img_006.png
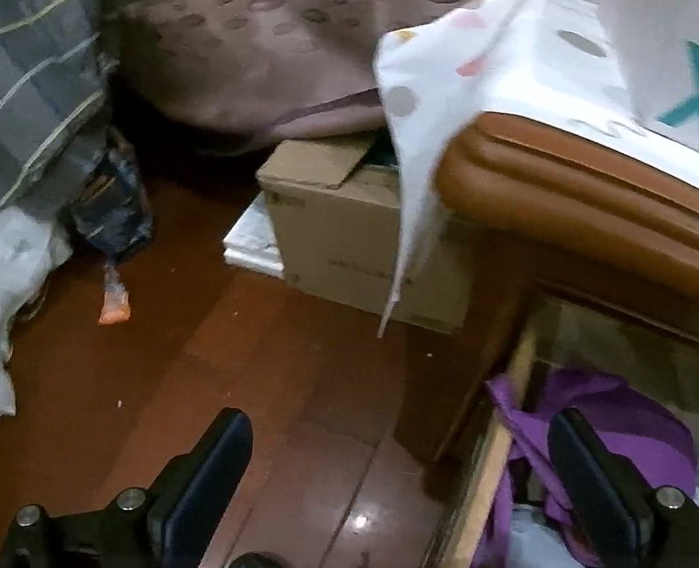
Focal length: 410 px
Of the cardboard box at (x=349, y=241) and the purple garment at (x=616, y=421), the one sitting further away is the cardboard box.
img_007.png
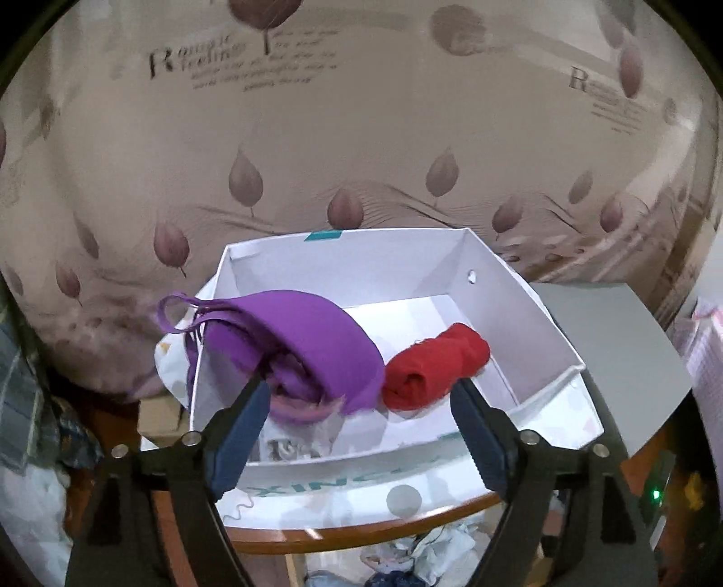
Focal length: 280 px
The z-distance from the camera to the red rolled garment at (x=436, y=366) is 23.8 cm.
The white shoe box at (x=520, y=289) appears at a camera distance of 25.0 cm.
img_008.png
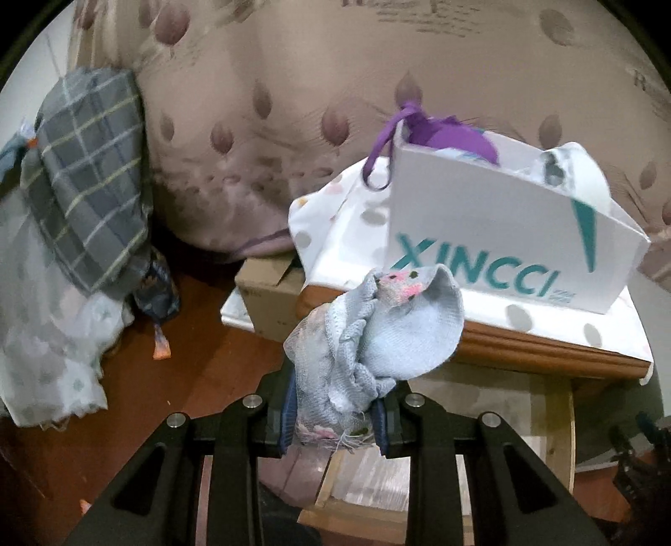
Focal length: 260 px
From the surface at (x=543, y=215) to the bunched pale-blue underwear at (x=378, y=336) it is 16.7 cm.
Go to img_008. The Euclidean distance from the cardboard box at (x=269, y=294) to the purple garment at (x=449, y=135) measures 48.0 cm.
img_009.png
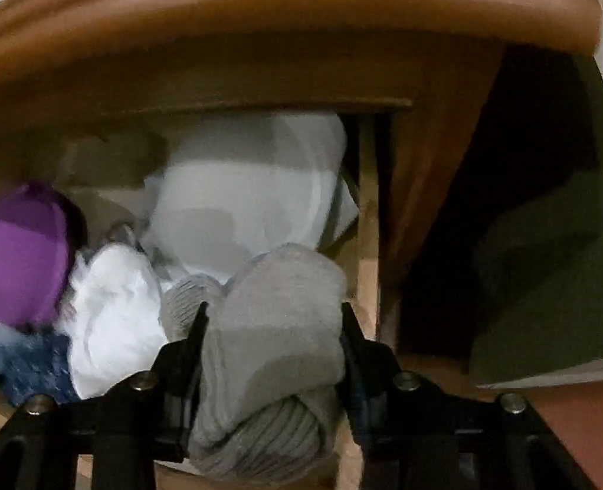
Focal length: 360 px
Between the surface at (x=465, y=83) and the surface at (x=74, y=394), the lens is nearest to the surface at (x=465, y=83).
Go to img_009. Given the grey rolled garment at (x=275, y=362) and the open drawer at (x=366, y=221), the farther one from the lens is the open drawer.
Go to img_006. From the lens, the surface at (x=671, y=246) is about 10.1 cm away.
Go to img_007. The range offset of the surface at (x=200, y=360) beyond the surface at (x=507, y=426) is 9.2 cm.
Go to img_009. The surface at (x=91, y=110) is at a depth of 14.5 cm.
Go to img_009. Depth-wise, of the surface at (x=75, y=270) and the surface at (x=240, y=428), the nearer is the surface at (x=240, y=428).
